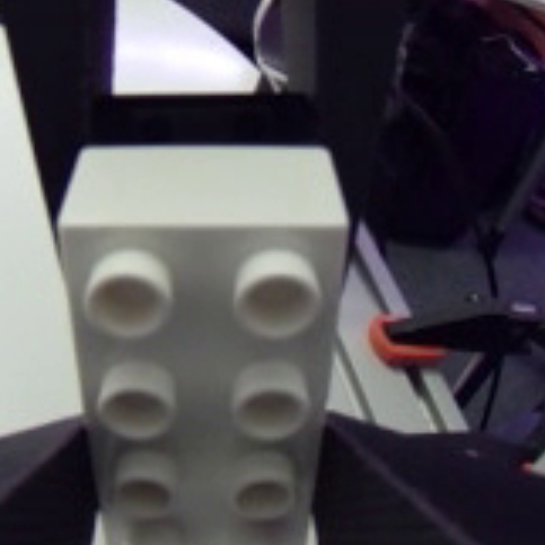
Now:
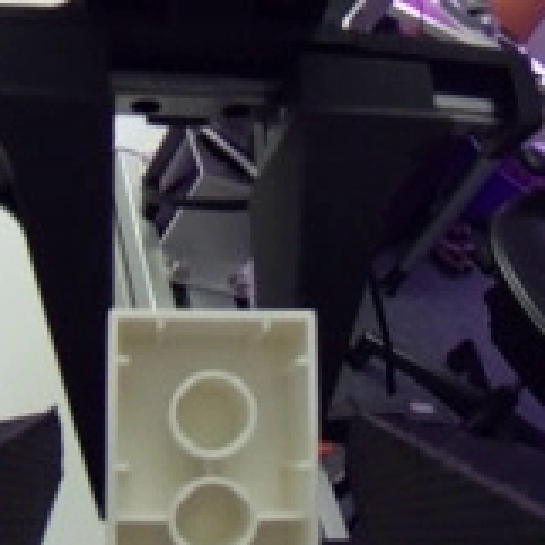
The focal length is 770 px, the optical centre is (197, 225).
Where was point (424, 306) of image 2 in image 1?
[526, 264]
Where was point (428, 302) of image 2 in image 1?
[528, 261]
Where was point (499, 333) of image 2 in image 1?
out of view
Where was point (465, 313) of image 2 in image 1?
out of view
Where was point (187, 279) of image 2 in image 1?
hidden
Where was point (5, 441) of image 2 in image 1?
on the gripper
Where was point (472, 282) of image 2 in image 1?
out of view
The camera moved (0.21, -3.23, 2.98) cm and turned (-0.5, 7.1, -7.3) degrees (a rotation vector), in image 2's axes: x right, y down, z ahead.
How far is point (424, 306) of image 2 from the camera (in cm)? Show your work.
Same point in image 1: (526, 264)
Lens distortion: too large to triangulate
Depth by eye ≈ 204.9 cm
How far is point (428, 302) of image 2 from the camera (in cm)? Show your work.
Same point in image 1: (528, 261)
Lens distortion: too large to triangulate
Depth by eye ≈ 207.0 cm
